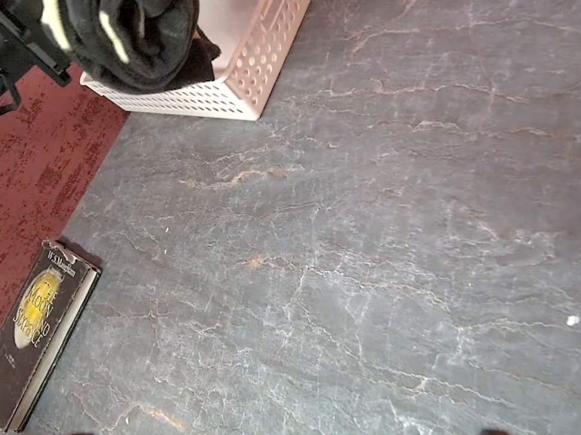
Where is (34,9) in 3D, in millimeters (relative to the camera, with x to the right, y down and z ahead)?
(-215, -163, 337)

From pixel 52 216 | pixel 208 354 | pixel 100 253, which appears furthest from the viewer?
pixel 52 216

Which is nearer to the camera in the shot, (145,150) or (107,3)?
(107,3)

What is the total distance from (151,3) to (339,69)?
24.0 centimetres

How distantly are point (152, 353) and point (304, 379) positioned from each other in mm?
198

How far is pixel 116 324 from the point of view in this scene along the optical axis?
1.647 feet

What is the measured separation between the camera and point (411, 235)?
0.35 metres

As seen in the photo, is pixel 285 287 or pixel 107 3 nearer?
pixel 107 3

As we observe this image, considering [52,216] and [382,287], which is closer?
[382,287]

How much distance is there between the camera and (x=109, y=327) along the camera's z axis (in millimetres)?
506

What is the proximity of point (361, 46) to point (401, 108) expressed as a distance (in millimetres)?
108

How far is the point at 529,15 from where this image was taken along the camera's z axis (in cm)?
37.9

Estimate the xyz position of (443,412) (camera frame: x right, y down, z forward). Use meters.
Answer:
(0.109, 0.131, 0.287)

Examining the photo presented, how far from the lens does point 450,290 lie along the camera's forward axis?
12.52 inches

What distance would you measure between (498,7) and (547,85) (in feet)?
0.34

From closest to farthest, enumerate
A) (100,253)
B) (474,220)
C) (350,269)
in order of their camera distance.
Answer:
(474,220), (350,269), (100,253)

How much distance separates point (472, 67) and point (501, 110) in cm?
5.5

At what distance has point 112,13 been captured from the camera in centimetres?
29.2

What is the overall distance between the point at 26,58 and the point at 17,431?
1.443 ft

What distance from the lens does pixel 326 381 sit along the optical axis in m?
0.34

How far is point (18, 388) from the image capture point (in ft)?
1.70

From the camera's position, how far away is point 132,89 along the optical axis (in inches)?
13.70

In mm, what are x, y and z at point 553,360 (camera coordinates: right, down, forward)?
(174, 89, 268)
